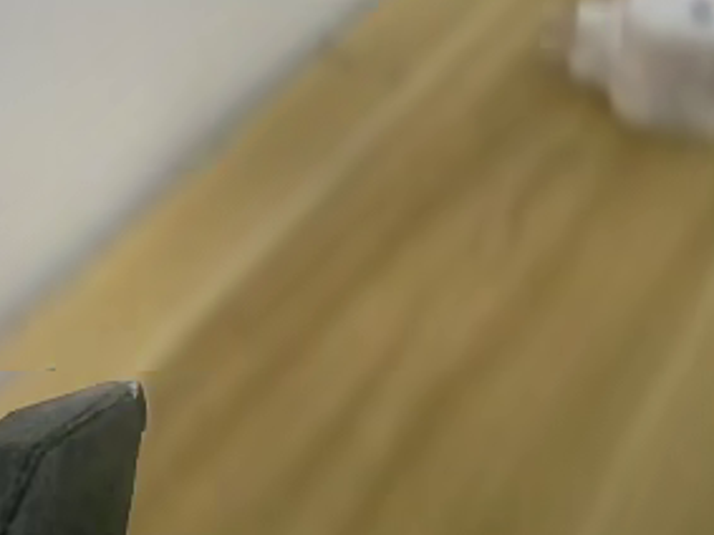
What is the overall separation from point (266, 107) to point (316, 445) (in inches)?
7.02

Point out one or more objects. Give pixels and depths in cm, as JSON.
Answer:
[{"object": "white mosquito repellent heater", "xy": [682, 39], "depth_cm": 37.0}]

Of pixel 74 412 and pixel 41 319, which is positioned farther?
pixel 41 319

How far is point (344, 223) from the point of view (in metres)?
0.375

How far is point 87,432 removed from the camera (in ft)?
0.280

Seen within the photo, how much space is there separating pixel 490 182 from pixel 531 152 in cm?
2.4

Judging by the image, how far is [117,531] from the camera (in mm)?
90

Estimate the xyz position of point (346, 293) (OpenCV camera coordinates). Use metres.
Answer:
(-0.004, 0.010, 0.349)

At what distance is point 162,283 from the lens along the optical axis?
36.3 cm

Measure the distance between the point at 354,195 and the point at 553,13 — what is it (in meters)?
0.151

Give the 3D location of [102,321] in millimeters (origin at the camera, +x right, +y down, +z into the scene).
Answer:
(-90, 19, 352)

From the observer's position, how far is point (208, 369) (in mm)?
332

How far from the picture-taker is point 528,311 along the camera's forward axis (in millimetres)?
337

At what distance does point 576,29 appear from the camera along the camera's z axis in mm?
413

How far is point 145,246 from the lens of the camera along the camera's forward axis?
37.9 cm

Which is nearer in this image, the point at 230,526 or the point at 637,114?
the point at 230,526

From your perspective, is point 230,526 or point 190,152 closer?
point 230,526

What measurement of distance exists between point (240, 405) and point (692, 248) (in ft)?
0.549
